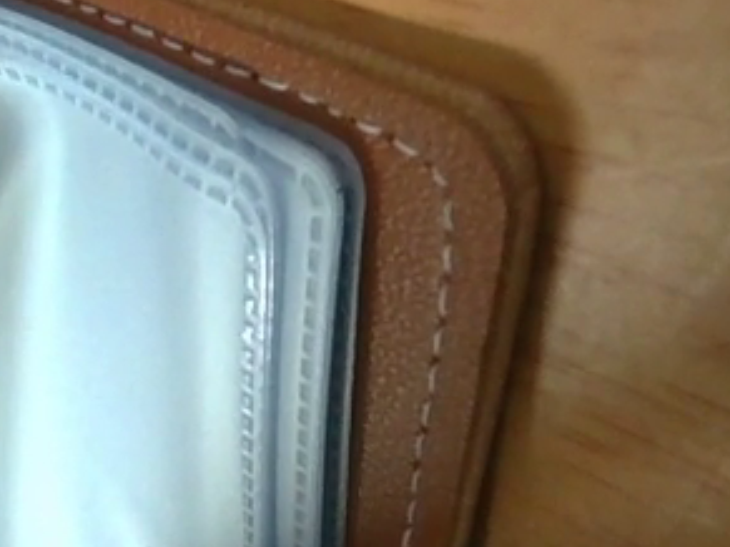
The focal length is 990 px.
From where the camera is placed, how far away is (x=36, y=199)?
0.078m

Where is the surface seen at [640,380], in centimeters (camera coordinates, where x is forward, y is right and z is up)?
(5.5, 1.4, -0.6)

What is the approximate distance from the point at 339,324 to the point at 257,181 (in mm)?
11

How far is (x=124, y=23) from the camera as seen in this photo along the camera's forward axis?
0.070 meters

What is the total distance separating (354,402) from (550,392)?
0.014 meters

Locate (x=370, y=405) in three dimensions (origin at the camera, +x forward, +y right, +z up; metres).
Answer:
(0.068, 0.000, -0.009)

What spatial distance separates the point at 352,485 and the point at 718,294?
0.032 m

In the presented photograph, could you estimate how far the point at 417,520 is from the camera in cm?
7.0

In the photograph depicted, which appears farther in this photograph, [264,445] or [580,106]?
[264,445]

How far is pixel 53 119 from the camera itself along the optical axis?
0.072m

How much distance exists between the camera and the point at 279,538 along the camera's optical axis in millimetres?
77

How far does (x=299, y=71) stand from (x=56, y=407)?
0.047m

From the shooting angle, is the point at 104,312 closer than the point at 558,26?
No

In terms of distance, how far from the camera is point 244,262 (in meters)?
0.065

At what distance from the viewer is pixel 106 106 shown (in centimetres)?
6.8

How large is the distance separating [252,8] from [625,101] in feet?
0.081

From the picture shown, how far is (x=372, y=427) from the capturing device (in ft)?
0.225

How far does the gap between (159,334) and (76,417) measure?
20 millimetres

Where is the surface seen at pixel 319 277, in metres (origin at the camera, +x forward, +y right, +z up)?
(0.063, -0.003, 0.000)

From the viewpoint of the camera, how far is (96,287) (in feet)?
0.255
